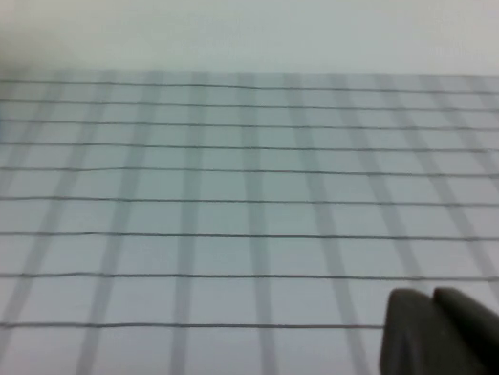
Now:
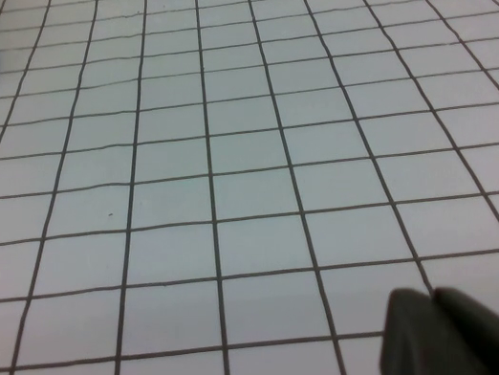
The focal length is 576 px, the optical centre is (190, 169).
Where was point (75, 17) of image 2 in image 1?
[84, 98]
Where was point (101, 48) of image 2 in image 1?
[105, 132]
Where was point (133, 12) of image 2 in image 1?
[141, 101]
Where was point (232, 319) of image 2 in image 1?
out of view
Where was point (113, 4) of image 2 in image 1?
[122, 90]
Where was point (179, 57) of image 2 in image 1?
[179, 153]
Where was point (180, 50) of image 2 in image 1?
[181, 145]
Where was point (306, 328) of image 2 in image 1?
out of view
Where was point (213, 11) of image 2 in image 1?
[218, 112]
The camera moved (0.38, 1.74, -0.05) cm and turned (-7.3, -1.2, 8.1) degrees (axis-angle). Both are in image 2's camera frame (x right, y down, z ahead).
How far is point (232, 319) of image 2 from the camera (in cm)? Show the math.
In image 1: out of view, so can't triangulate
Depth by eye ≈ 26.5 cm
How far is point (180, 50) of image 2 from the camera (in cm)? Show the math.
In image 1: (181, 145)
Lens distortion: small
Without the rotation = (181, 145) rotated by (7.3, 1.2, -8.1) degrees = (184, 72)
Parallax in y = 72 − 50 = 22 px
Pixels from centre = 72 − 169 = -97 px
Depth = (focal length × move down − pixels from centre × move ahead) ÷ parallax = (576 × 1.74 − (-97) × (-0.05)) ÷ 22 = (1002.24 − 4.85) ÷ 22 = 997.39 ÷ 22 = 45.3 cm
